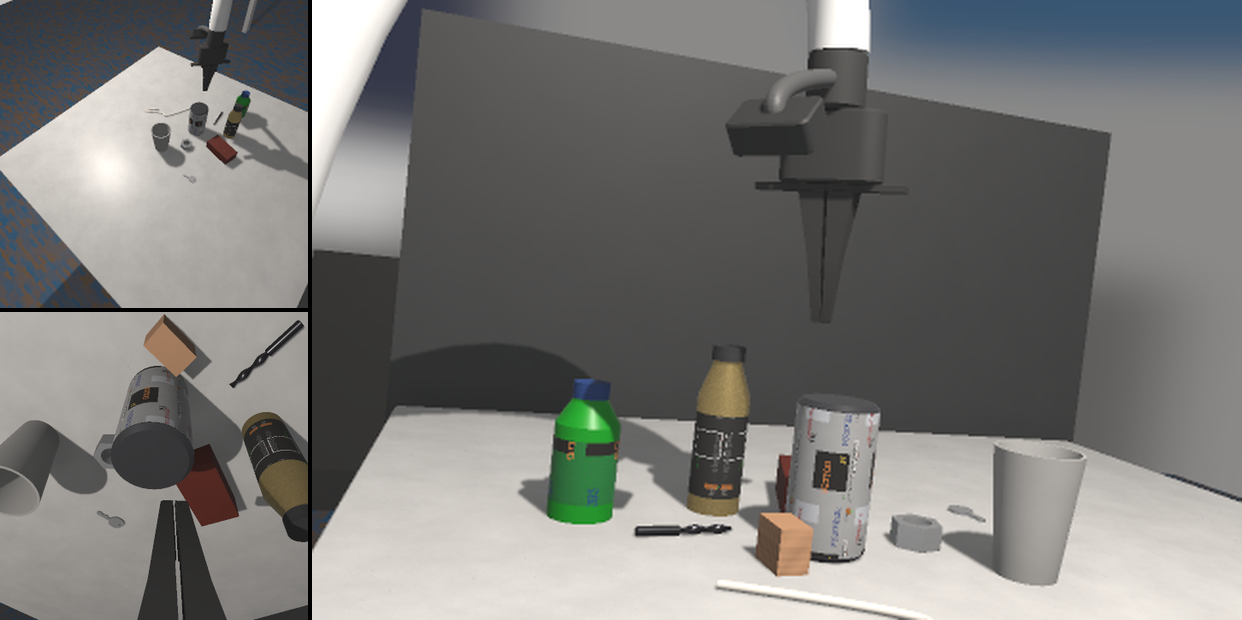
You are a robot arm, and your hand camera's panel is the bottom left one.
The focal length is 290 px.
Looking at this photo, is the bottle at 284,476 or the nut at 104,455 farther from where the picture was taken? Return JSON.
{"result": "nut"}
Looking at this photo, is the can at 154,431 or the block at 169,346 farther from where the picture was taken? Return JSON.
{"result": "block"}
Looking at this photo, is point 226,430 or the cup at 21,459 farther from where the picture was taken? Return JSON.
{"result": "point 226,430"}
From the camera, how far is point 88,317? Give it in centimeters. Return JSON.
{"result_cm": 27}
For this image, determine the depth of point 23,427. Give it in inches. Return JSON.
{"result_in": 13}
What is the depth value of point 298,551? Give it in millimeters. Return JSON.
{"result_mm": 481}
